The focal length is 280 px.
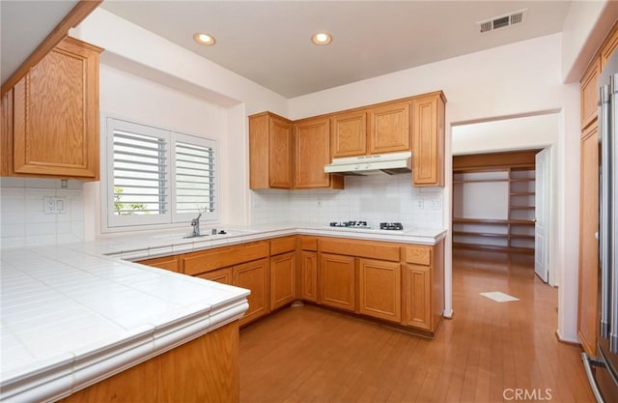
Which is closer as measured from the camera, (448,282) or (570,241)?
(570,241)

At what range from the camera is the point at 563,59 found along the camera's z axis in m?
2.39

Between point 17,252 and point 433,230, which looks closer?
point 17,252

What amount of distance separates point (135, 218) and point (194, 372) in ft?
7.37

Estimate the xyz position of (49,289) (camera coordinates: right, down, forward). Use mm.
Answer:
(-863, 292, 920)

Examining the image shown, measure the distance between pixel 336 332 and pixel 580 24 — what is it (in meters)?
3.02

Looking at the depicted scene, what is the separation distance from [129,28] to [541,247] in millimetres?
5919

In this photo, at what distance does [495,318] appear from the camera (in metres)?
2.89

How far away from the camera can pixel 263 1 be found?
2109 mm

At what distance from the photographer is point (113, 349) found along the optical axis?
1.89ft

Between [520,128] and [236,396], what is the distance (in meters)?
5.32

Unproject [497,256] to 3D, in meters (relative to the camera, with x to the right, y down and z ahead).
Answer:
(4.06, 1.18, 5.95)

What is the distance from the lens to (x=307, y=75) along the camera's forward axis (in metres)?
3.34

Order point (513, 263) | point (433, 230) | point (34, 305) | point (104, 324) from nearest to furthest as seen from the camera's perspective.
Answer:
1. point (104, 324)
2. point (34, 305)
3. point (433, 230)
4. point (513, 263)

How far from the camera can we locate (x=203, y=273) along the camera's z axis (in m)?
2.23

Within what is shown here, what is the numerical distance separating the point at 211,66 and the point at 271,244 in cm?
203

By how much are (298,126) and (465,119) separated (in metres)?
1.91

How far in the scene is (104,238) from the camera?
91.0 inches

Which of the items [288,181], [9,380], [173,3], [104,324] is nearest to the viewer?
[9,380]

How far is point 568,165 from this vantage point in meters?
2.37

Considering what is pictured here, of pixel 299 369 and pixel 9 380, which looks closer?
pixel 9 380

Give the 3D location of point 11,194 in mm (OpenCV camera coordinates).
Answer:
(-1917, -43, 1778)

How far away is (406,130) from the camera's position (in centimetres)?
282
